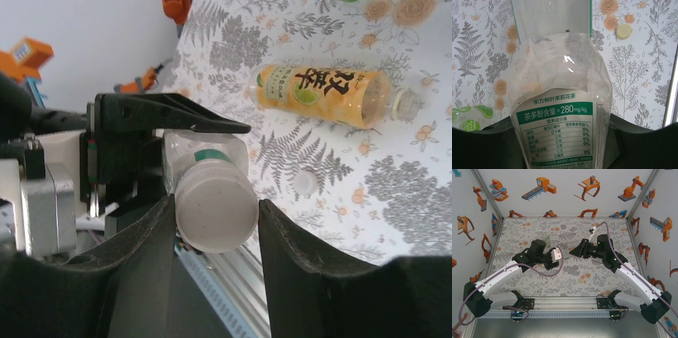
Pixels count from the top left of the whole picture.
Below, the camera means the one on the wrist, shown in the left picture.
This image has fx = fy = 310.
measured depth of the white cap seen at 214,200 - 135 mm
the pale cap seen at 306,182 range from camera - 419 mm
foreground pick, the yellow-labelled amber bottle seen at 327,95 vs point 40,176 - point 40,176
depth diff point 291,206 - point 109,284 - 381 mm
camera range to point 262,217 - 122 mm
